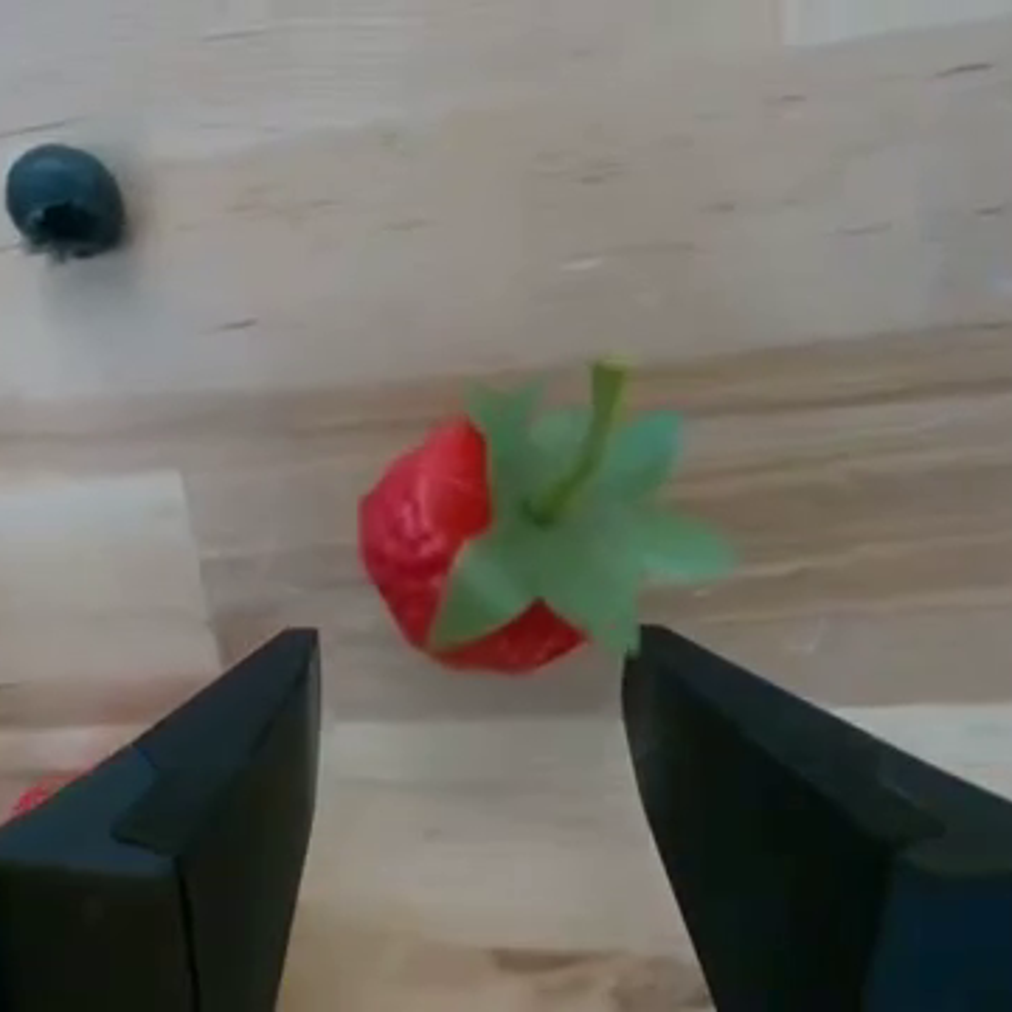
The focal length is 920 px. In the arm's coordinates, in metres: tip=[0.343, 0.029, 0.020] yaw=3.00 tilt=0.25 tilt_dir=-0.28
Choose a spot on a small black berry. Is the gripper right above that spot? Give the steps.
Small black berry: pixel (63, 198)
Where the gripper would land: (482, 665)
Error right in the picture ≈ -0.061 m
Error up in the picture ≈ 0.053 m
Picture right, in the arm's axes = (cos(yaw), sin(yaw)) = (cos(3.00), sin(3.00)) = (-0.990, 0.141)
Picture up, in the arm's axes = (-sin(yaw), cos(yaw)) = (-0.141, -0.990)
Move = error right * picture right + error up * picture up = -0.061 * (-0.990, 0.141) + 0.053 * (-0.141, -0.990) = (0.053, -0.061) m
New position = tip + move = (0.343, 0.029) + (0.053, -0.061) = (0.396, -0.032) m
Distance to move = sqrt(0.053^2 + (-0.061)^2) = 0.081 m
Lined up (within 0.02 m)? 0.081 >= 0.02, so no
